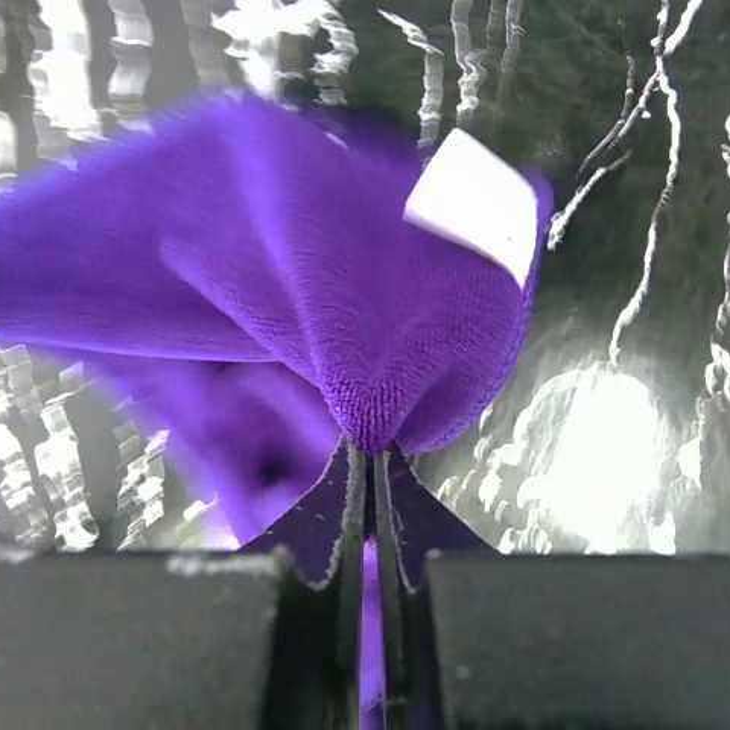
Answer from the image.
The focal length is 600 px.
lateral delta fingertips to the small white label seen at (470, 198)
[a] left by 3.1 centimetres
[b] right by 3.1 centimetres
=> [b] right by 3.1 centimetres
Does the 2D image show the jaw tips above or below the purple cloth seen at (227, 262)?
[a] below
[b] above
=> [a] below
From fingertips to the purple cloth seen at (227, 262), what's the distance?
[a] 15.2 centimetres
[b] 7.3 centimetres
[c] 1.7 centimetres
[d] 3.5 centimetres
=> [b] 7.3 centimetres
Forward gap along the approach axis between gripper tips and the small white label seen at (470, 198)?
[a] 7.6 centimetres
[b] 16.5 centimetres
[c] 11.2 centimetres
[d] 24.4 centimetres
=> [a] 7.6 centimetres
